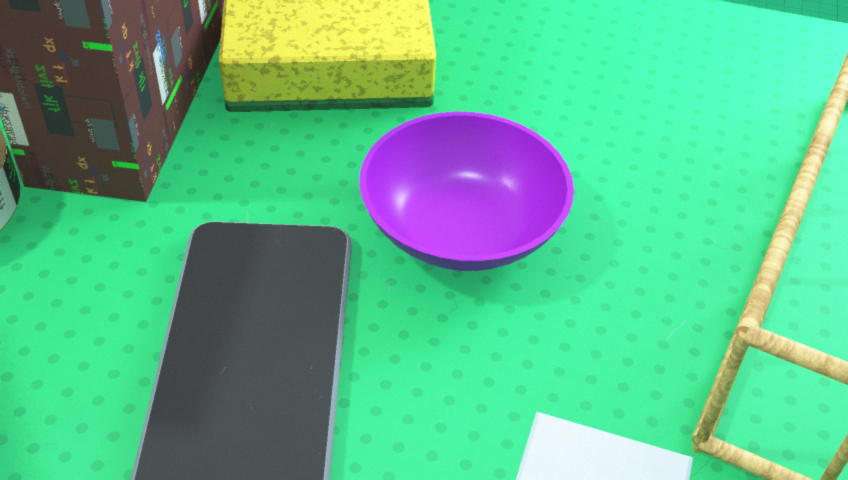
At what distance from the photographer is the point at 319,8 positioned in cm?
55.5

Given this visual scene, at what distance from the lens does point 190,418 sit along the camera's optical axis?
40.9 cm

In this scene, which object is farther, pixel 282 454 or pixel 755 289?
pixel 282 454

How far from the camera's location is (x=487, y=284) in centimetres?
47.3

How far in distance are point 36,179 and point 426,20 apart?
0.21 metres

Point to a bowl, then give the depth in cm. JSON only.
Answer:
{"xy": [466, 189], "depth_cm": 50.8}

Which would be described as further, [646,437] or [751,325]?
[646,437]

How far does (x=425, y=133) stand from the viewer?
0.51 metres

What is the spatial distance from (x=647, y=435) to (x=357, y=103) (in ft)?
0.77

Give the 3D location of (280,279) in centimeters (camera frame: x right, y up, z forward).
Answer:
(-6.3, -1.7, 45.9)

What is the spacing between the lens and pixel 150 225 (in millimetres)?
490

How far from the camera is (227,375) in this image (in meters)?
0.42

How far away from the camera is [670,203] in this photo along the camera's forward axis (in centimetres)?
51.3

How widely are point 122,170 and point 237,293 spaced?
3.45 inches

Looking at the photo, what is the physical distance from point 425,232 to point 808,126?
8.77 inches

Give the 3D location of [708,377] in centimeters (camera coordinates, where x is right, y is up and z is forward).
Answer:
(12.0, -5.8, 44.1)

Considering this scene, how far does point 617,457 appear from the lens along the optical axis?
0.36 m

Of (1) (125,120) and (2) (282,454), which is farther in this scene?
(1) (125,120)
